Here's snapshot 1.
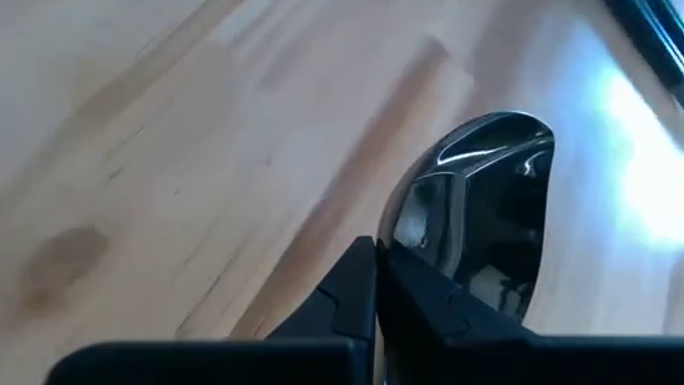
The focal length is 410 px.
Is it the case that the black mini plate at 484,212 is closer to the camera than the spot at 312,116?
Yep.

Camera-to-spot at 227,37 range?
Roughly 18.4 centimetres.

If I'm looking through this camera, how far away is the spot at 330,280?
Roughly 7.7 centimetres.

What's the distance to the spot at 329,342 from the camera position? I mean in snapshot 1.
Roughly 3.5 centimetres.

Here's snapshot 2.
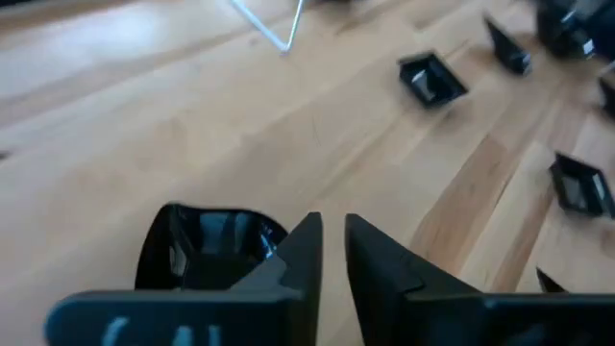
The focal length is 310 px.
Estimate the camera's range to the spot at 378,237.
Roughly 8.5 centimetres.

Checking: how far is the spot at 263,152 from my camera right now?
Roughly 23.1 centimetres.

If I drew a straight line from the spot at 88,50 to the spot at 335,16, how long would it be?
Roughly 23.8 centimetres.

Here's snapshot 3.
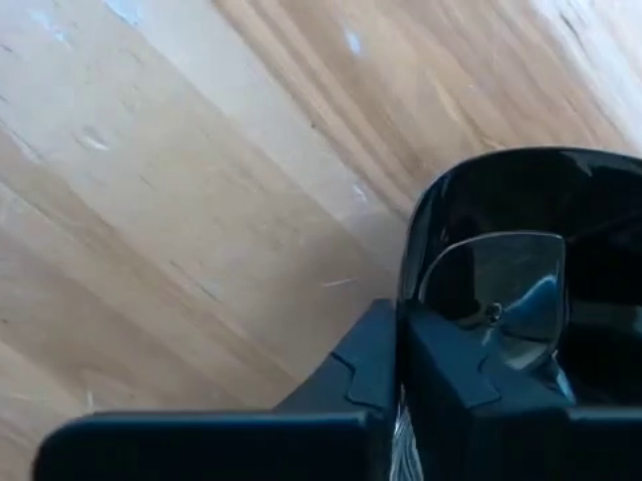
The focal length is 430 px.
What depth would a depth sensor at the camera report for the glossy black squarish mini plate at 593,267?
Roughly 10.5 centimetres.

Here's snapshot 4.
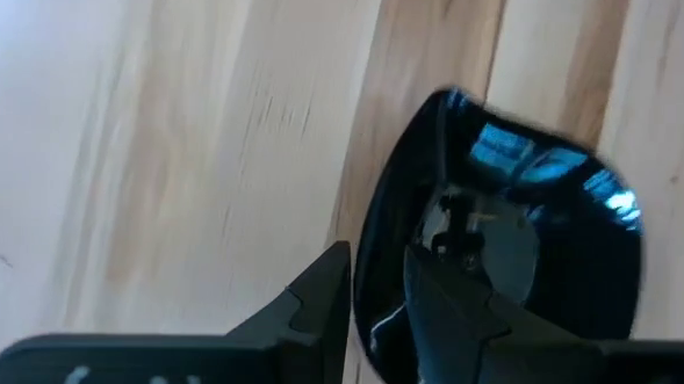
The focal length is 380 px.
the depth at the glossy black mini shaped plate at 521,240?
Roughly 11.7 centimetres.

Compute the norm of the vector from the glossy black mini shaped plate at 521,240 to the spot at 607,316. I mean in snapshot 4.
Roughly 3.5 centimetres.

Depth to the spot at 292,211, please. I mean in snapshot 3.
Roughly 10.6 centimetres.

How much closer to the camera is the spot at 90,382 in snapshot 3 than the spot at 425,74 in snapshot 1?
13.9 centimetres.

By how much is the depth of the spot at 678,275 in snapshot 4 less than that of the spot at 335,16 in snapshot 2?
20.9 centimetres.

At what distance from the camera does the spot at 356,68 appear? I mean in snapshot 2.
Roughly 31.0 centimetres.

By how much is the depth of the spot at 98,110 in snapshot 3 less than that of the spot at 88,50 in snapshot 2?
12.9 centimetres.

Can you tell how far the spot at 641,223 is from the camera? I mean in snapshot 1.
Roughly 35.0 centimetres.

